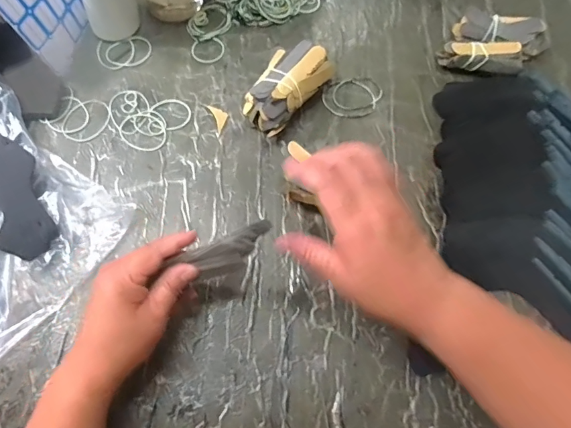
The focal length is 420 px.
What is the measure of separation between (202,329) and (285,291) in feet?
0.29

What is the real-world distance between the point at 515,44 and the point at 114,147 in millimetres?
482

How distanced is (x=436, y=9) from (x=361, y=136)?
22.9 cm

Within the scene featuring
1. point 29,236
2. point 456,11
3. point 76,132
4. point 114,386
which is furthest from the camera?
point 456,11

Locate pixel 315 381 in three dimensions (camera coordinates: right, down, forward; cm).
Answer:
(2.1, 14.8, 41.3)

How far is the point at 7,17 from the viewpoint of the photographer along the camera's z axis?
1.236 ft

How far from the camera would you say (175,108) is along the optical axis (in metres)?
0.47

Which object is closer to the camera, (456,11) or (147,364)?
(147,364)

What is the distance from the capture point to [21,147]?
39.3 cm

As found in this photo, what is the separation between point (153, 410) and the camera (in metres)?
0.38

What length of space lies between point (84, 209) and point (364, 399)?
1.049 ft

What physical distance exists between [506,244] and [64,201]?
45.4 centimetres

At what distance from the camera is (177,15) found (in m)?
0.52

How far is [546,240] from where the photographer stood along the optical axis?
486mm

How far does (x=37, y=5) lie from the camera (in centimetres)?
40.3

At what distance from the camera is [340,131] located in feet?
1.65

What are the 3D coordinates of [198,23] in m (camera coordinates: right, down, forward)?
(-0.114, -0.249, 0.515)

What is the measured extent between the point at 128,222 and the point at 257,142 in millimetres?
171

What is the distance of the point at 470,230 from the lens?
49.6cm

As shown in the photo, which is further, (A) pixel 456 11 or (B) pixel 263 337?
(A) pixel 456 11

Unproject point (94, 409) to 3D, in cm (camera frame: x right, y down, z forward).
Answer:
(-14.1, 14.2, 30.5)

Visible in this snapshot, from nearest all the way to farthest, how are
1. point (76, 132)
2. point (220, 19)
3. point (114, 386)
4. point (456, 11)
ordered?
point (114, 386) < point (76, 132) < point (220, 19) < point (456, 11)

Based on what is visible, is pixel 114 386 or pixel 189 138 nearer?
pixel 114 386
